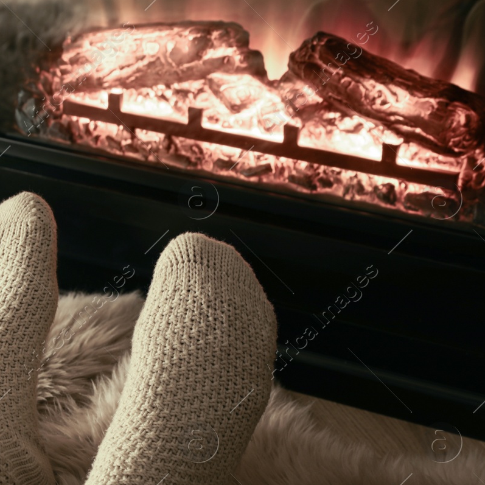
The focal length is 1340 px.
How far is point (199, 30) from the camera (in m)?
1.18
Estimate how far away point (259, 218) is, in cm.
118.3
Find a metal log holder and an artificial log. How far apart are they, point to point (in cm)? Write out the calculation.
Metal log holder: at (265, 144), depth: about 118.9 cm
Artificial log: at (157, 55), depth: about 121.5 cm
Offset across the image: about 12.6 cm
Depth offset = 121.5 - 118.9 = 2.6 cm
Straight-line distance = sqrt(offset across the image^2 + depth offset^2) = sqrt(12.6^2 + 2.6^2) = 12.9 cm
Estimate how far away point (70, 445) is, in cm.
107.8
